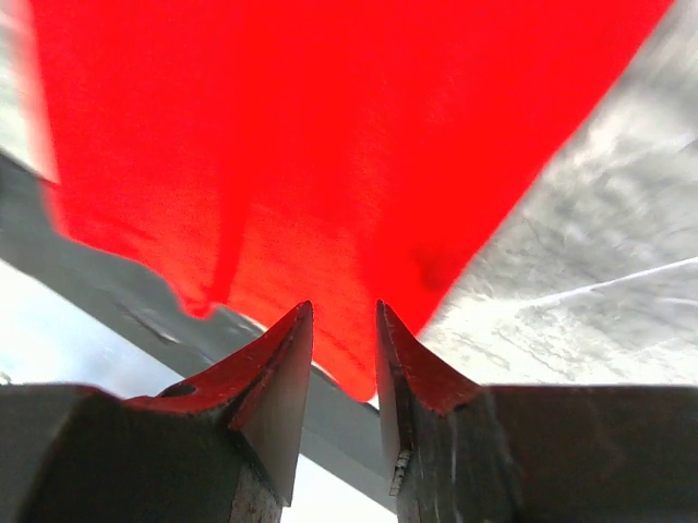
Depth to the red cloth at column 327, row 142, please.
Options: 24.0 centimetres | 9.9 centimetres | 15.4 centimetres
15.4 centimetres
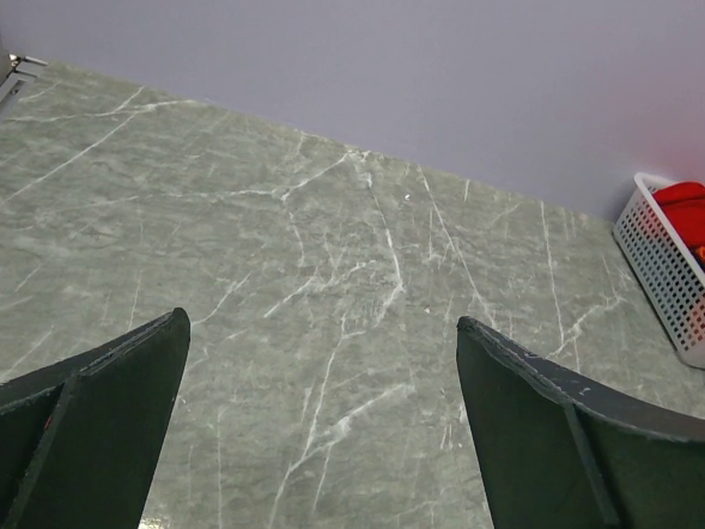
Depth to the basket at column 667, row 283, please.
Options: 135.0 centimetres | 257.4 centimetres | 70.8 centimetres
70.8 centimetres
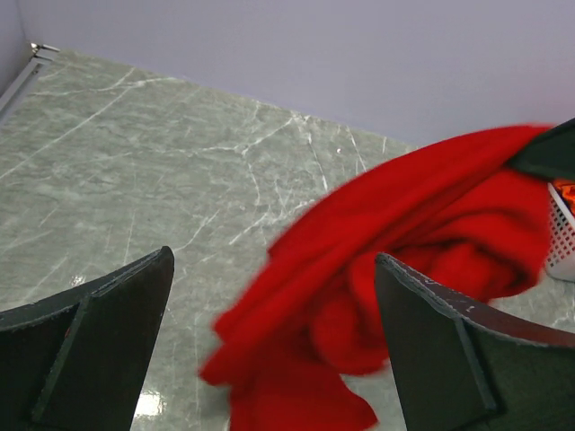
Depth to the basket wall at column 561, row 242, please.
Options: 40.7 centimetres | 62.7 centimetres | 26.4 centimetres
62.7 centimetres
